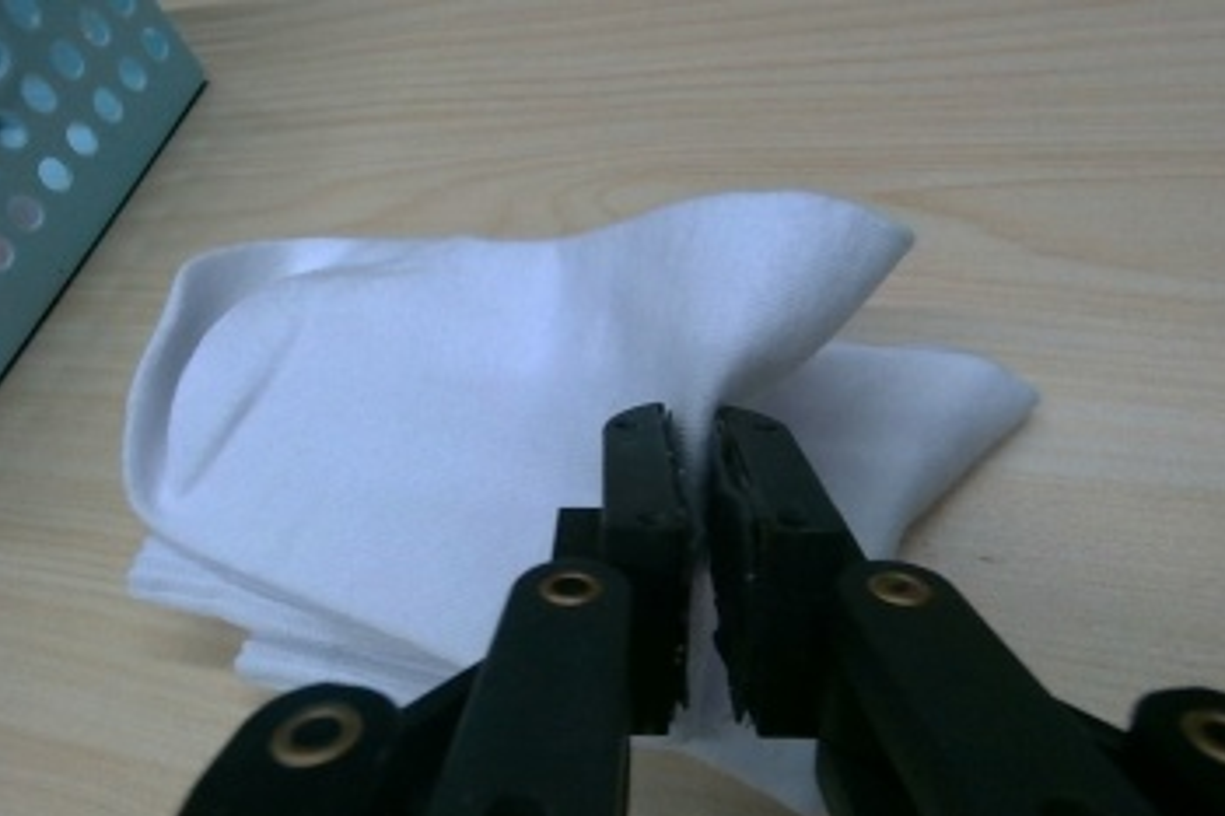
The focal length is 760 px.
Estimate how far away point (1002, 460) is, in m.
0.141
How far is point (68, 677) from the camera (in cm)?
16.2
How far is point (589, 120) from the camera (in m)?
0.217
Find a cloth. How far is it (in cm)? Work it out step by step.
Location: (383, 379)
Edges: (128, 492), (1033, 398)
Size in pixels = √((1033 - 128)² + (492 - 398)²) = 910 px
True size ≈ 19.1 cm
Depth = focal length × true size / size in pixels = 760 × 19.1 / 910 = 16.0 cm
